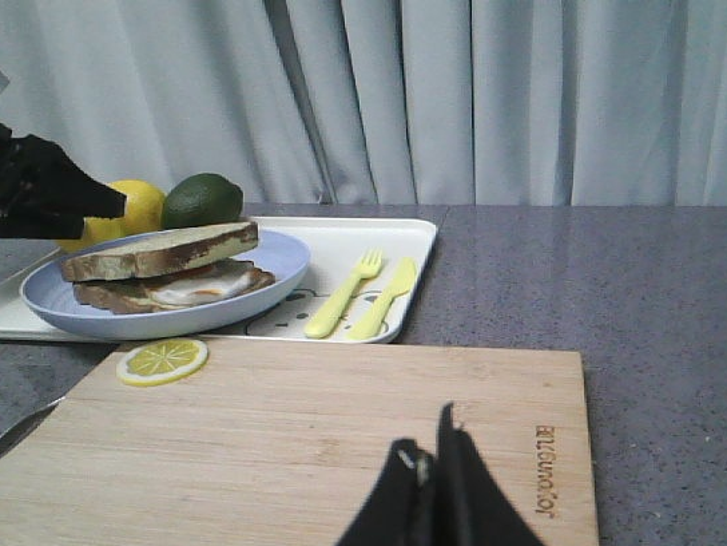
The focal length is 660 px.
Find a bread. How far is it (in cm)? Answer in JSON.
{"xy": [174, 250], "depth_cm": 47.2}
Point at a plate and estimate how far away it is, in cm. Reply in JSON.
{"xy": [281, 253], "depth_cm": 60.2}
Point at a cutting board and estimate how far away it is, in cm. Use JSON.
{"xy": [165, 511], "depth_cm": 32.9}
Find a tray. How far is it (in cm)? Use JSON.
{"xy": [337, 241], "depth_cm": 68.4}
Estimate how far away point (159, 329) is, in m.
0.466
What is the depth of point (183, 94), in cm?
77.5
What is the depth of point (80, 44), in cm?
77.5
